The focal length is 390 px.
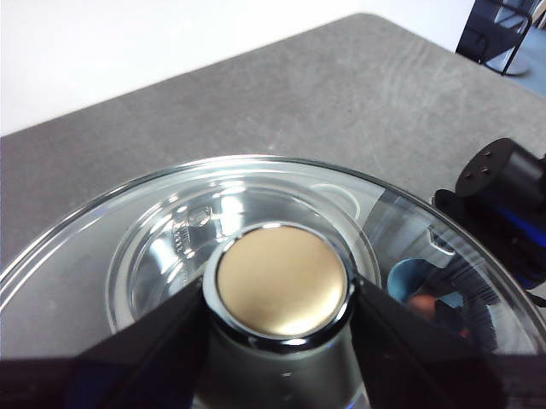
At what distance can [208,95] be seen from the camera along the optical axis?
0.747 meters

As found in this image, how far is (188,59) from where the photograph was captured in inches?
30.74

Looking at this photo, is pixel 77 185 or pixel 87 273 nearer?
pixel 87 273

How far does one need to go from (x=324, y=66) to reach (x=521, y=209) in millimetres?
644

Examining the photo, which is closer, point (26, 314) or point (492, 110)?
point (26, 314)

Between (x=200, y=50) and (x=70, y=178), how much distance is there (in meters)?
0.371

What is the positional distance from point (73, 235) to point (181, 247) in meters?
0.050

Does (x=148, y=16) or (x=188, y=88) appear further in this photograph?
(x=188, y=88)

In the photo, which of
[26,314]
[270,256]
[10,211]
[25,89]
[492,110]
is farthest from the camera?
[492,110]

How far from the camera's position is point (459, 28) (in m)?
1.450

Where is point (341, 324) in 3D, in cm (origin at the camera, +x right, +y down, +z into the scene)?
(1.6, 3.0, 9.9)

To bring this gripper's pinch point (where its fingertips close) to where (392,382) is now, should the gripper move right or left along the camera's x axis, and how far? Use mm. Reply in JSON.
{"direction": "right", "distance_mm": 26}

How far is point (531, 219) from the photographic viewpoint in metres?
0.268

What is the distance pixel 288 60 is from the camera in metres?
0.845

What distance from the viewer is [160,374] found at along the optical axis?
8.5 cm

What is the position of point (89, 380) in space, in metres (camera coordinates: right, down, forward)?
(-0.029, 0.027, 0.059)

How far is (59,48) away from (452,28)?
1.323 metres

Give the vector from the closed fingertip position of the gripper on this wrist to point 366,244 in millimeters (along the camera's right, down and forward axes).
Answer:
(45, -6, 67)

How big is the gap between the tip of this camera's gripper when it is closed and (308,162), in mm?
99

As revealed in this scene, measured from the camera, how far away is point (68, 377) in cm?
5.4

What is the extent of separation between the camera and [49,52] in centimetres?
60.2

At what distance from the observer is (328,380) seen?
0.112 meters

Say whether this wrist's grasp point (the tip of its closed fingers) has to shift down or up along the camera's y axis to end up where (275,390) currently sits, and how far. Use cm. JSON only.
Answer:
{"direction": "down", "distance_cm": 2.4}

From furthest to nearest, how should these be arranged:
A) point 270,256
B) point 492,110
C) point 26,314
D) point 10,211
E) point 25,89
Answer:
point 492,110 > point 25,89 > point 10,211 > point 26,314 > point 270,256

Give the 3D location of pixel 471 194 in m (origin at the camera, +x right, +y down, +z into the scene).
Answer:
(0.141, -0.008, 0.286)

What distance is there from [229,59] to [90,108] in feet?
0.993

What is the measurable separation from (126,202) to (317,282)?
128mm
